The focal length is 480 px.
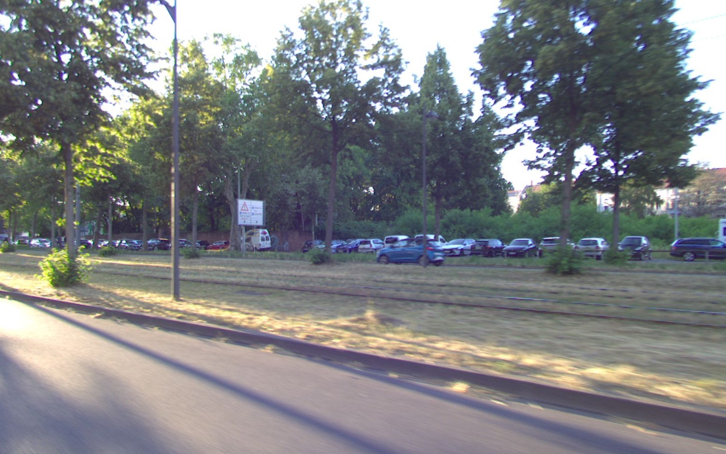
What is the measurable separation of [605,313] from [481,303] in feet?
6.99

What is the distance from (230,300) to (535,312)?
5.99 m

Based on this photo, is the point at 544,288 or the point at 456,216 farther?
the point at 456,216

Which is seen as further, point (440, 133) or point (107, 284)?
point (440, 133)

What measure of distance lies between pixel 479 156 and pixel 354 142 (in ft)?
28.9

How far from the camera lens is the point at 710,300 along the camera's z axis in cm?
967

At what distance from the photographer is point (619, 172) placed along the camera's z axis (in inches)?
976

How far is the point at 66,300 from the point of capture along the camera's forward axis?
976 centimetres

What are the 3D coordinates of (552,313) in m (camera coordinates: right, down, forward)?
(3.22, 1.44, 8.34)

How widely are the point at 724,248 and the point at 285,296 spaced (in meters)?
30.6

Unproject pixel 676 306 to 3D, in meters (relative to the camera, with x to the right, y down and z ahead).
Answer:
(5.75, 1.42, 9.13)

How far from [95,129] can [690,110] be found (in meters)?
16.5

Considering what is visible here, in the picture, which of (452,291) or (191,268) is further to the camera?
(191,268)

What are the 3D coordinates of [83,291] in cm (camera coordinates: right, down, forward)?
(-694, 155, 1140)

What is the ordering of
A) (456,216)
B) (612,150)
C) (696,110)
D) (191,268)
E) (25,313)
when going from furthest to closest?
(456,216) > (612,150) > (191,268) > (696,110) > (25,313)

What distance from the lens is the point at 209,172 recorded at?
28012 mm

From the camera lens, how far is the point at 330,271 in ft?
61.8

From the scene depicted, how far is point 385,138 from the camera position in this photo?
928 inches

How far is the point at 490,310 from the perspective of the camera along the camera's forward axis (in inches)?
349

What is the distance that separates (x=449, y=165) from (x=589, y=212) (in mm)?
25232

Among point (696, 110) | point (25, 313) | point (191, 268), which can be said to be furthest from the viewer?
point (191, 268)

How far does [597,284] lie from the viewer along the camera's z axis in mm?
13517

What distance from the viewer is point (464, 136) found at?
28.4 m
